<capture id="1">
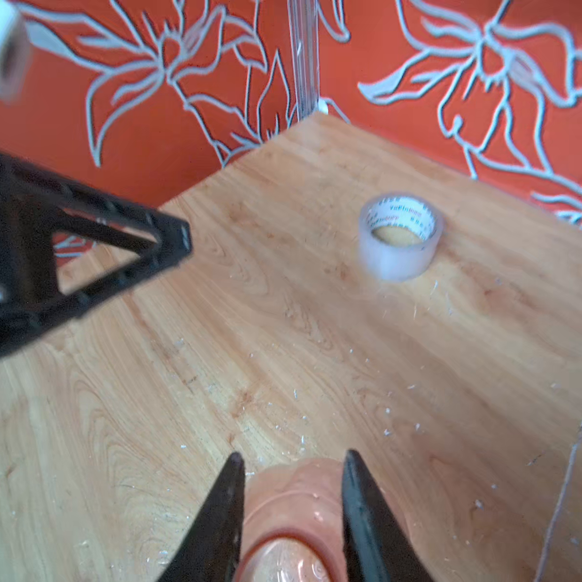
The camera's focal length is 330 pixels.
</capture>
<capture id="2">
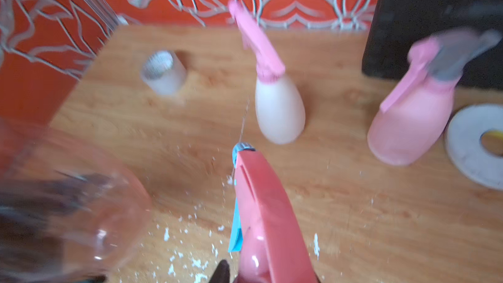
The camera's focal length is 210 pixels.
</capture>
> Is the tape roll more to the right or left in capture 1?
right
